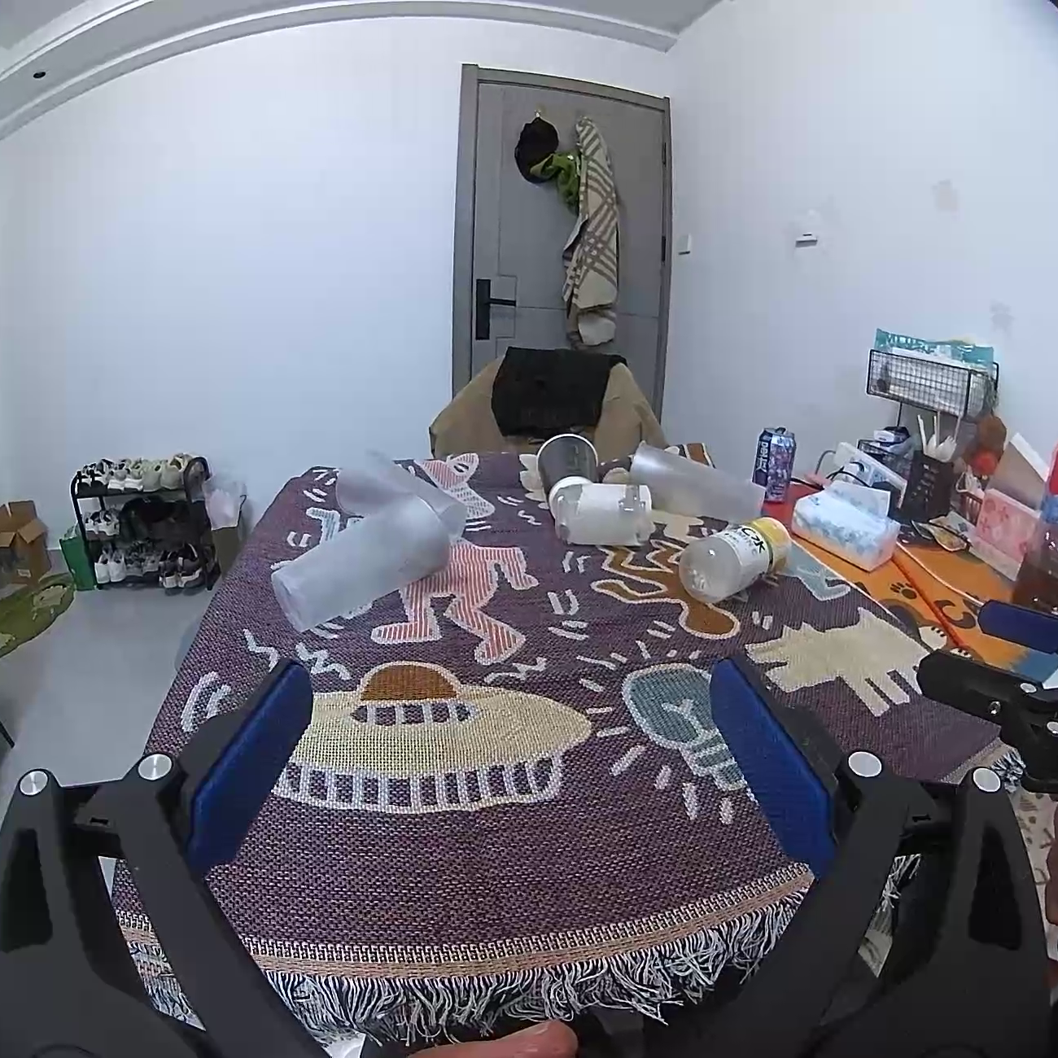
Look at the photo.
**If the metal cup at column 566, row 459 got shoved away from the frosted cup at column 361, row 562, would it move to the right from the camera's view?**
yes

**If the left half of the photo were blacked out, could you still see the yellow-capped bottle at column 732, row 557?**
yes

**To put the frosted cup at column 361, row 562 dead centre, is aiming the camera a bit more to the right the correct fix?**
no

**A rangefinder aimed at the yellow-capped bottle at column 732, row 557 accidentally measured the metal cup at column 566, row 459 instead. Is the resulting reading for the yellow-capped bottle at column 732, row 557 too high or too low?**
too high

